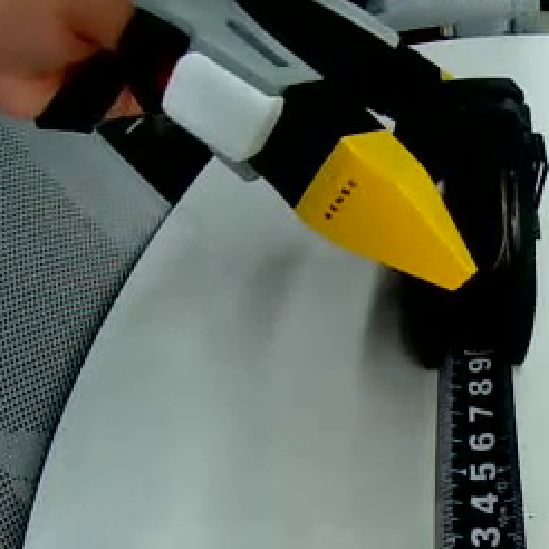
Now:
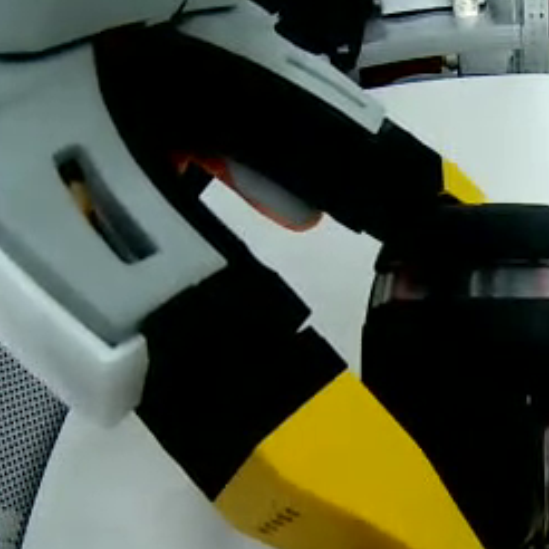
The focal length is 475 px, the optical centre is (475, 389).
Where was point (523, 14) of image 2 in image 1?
out of view
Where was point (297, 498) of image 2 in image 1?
[358, 171]
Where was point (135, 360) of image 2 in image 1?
[278, 105]
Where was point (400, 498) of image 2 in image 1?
[415, 191]
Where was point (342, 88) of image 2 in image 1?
[371, 23]
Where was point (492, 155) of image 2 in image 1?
hidden
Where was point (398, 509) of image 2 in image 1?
[414, 196]
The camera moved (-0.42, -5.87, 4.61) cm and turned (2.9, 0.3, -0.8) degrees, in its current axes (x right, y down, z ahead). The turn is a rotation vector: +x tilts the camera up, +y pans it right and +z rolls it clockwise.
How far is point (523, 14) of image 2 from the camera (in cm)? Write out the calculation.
Match in image 1: out of view, so can't triangulate
Estimated depth: about 66.8 cm
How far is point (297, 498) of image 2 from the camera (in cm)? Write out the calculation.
Match in image 1: (358, 171)
Lens distortion: too large to triangulate
Estimated depth: about 5.6 cm
